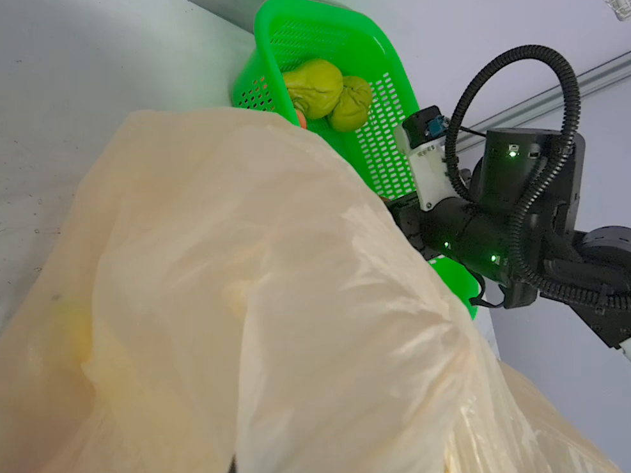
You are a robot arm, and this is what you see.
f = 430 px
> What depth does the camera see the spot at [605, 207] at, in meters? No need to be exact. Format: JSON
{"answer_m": 0.78}
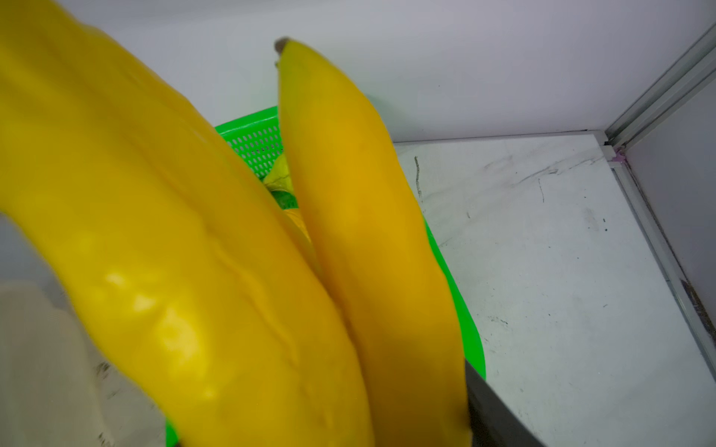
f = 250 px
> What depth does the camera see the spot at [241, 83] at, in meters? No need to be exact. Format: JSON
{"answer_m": 0.34}
